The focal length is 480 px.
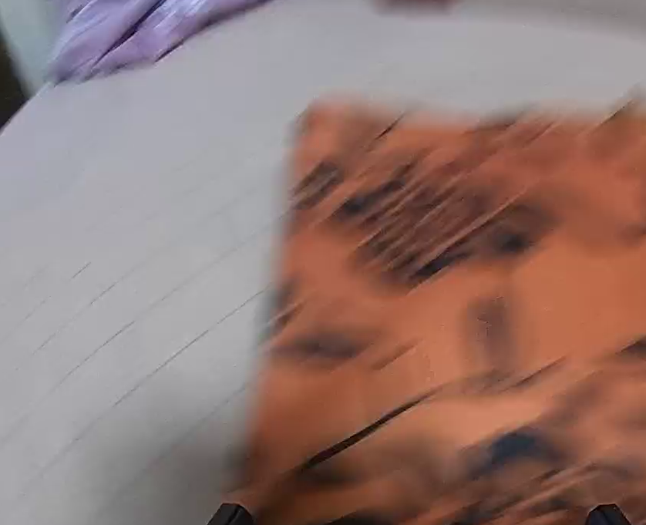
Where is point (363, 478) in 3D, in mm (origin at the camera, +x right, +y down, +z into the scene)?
(10, 59, 120)

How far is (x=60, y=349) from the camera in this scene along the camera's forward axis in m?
0.219

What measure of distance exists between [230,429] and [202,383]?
2.6 centimetres

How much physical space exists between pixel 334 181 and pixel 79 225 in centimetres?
19.1

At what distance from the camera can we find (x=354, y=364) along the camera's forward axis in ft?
0.476

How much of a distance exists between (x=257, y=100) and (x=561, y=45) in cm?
30.0

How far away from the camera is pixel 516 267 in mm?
158

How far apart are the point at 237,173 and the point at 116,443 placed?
17.8 centimetres

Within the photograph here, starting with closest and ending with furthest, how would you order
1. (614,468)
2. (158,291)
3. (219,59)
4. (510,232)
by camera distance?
(614,468), (510,232), (158,291), (219,59)

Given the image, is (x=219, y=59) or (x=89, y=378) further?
(x=219, y=59)

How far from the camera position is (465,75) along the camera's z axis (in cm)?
35.7

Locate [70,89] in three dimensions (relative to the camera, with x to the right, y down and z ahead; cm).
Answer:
(-34.9, -25.3, 55.5)

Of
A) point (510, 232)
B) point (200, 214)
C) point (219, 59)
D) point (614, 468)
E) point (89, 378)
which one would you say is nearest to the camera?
point (614, 468)

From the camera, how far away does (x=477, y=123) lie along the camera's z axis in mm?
252

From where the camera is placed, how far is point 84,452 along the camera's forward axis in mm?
172

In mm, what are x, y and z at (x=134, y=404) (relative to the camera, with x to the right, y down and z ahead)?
(-82, 55, 185)

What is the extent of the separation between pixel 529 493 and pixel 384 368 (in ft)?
0.190

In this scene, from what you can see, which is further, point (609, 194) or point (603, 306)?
point (609, 194)

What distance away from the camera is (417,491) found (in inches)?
4.58

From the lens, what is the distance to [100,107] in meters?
0.466

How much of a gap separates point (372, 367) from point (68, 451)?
14.0 cm

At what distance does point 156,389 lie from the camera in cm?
18.7

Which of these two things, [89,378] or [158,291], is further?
[158,291]
